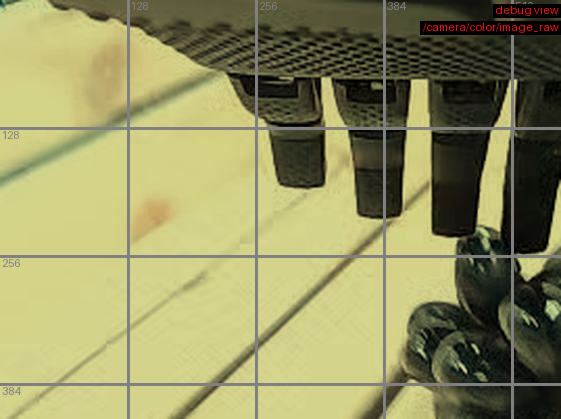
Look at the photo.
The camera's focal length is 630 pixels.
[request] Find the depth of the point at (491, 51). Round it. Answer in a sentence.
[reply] In this image, the depth of the point at (491, 51) is roughly 3 inches.
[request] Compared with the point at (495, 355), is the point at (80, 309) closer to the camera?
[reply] no
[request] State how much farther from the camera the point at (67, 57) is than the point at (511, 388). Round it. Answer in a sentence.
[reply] Depth-wise, the point at (67, 57) exceeds the point at (511, 388) by 7 inches.
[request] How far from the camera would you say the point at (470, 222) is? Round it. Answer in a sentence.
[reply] The point at (470, 222) lies at roughly 6 inches from the camera.
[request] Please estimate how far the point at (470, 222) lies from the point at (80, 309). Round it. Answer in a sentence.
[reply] A straight line from the point at (470, 222) to the point at (80, 309) would be 9 inches long.
